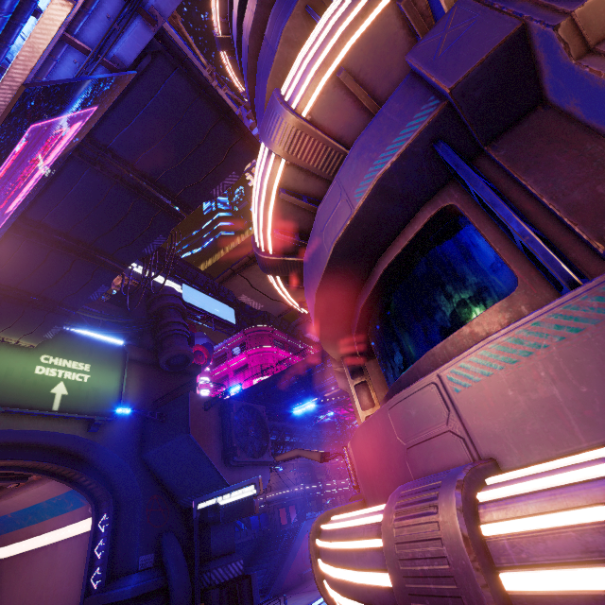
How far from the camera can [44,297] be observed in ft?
46.5

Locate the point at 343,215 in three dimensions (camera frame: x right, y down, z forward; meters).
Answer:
(0.43, -0.91, 3.15)

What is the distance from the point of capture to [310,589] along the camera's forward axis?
25.6 meters

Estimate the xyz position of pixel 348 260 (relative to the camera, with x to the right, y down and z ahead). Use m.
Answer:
(0.52, -0.48, 3.44)

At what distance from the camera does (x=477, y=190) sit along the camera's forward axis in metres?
2.12

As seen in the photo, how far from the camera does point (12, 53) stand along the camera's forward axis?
6.62m

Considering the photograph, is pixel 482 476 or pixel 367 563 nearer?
pixel 482 476

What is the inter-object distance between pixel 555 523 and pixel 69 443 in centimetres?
2481

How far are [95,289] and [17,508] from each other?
72.7 ft

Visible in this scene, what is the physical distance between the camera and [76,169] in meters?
10.0

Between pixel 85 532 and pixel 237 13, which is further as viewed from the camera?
pixel 85 532

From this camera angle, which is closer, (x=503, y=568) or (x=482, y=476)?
(x=503, y=568)

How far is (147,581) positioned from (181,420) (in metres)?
8.54

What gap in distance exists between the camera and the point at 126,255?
522 inches

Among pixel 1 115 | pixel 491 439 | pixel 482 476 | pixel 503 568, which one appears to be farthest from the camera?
pixel 1 115

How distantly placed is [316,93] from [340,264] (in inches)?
80.6

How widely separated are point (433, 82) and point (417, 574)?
3124 millimetres

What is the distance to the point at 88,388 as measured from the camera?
19.5 meters

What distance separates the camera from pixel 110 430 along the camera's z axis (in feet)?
65.3

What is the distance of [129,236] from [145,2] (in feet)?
25.6

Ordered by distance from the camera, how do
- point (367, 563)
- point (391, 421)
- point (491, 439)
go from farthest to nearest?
point (391, 421) → point (367, 563) → point (491, 439)

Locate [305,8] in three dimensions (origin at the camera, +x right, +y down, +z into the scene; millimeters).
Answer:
(56, -5019, 5156)

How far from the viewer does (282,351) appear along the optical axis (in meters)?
59.1
